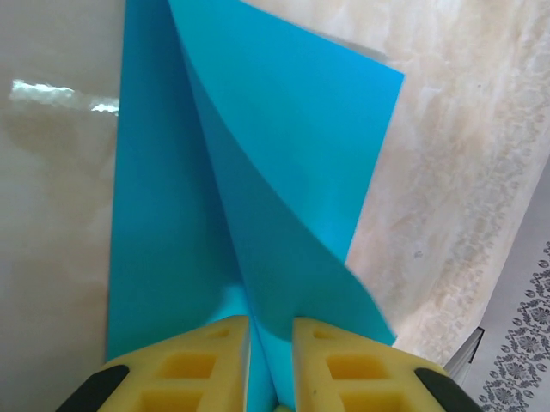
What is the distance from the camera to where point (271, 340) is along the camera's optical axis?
0.108 m

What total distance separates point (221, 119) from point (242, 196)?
0.066 ft

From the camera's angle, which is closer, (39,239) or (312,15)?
(39,239)

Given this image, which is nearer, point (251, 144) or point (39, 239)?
point (39, 239)

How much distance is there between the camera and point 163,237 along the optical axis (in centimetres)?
7.9

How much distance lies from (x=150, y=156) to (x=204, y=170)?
14mm

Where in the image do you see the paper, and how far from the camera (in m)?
(284, 154), 0.098 m

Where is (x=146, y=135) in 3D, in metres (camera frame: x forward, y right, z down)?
(0.069, -0.025, -0.015)

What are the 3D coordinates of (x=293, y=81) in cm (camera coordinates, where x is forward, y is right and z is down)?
(9.1, 0.6, -3.4)

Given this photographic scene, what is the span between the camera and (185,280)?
0.088m

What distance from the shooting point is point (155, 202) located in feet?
0.247

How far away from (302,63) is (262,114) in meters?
0.019

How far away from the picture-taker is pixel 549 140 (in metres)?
0.454

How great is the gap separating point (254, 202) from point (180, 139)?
0.025 meters

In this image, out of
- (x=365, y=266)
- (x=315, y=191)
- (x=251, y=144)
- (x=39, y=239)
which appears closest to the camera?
(x=39, y=239)

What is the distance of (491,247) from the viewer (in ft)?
1.340

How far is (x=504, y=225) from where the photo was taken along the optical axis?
42.3 cm

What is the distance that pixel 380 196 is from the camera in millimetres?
151
